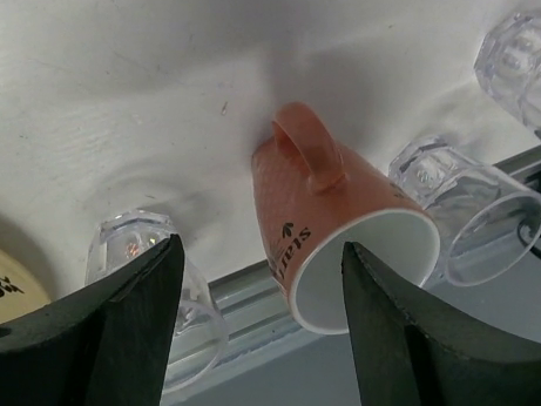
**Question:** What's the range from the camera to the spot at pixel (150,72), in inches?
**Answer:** 7.7in

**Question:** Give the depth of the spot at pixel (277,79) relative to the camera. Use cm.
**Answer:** 21.7cm

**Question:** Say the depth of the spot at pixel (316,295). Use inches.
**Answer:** 7.6in

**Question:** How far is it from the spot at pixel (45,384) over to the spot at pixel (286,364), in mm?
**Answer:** 322mm

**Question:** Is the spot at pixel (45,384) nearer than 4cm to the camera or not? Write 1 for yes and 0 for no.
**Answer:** 0

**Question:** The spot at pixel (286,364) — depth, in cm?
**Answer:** 36.7cm

